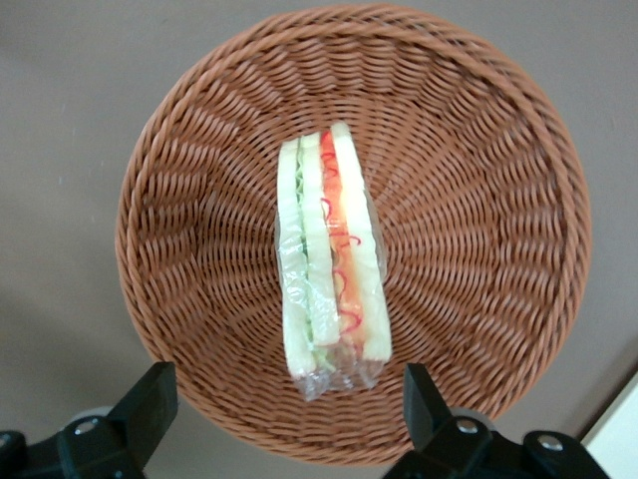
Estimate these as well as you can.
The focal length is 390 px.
gripper needs to avoid the basket at (199,200) — move left or right?
=> right
Which way, left or right, should the basket at (199,200) be dragged across the image to reach the sandwich?
=> right
Considering only vertical motion in the image, which direction moves the gripper away from the sandwich?
=> down
